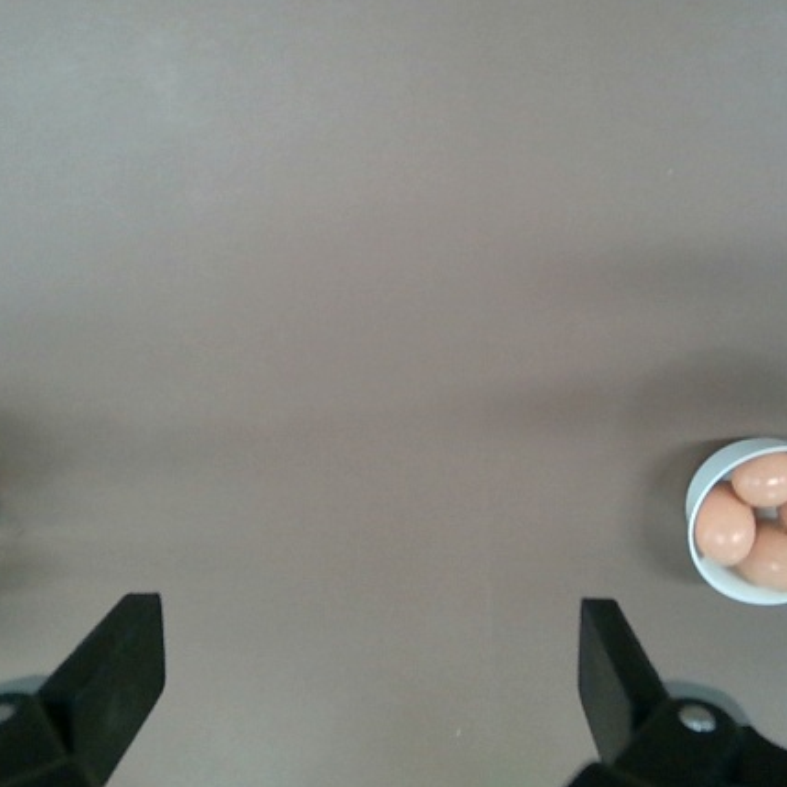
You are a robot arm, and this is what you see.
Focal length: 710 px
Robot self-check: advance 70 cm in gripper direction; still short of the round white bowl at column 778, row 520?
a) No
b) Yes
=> a) No
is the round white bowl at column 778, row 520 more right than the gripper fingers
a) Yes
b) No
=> a) Yes
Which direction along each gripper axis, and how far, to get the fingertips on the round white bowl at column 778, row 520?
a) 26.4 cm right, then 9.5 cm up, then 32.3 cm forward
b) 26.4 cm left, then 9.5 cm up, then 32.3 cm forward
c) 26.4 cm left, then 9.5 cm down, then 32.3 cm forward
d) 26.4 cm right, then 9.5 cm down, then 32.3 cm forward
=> d) 26.4 cm right, then 9.5 cm down, then 32.3 cm forward
